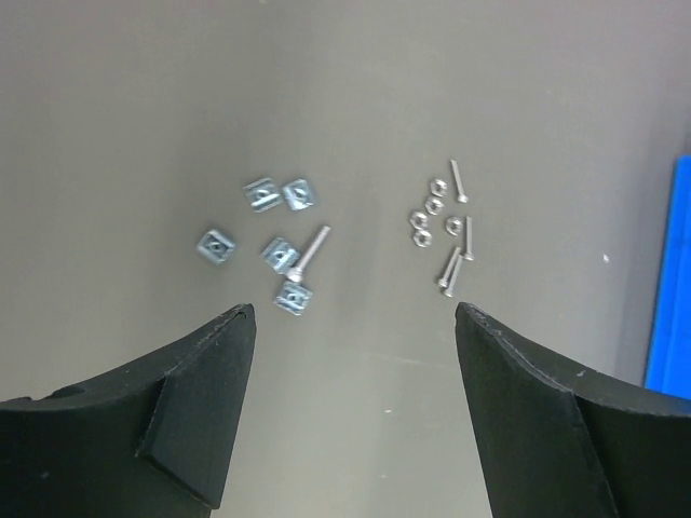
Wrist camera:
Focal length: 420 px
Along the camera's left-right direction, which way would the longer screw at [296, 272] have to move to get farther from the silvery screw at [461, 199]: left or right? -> Left.
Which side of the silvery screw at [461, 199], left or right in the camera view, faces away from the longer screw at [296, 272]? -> Right.
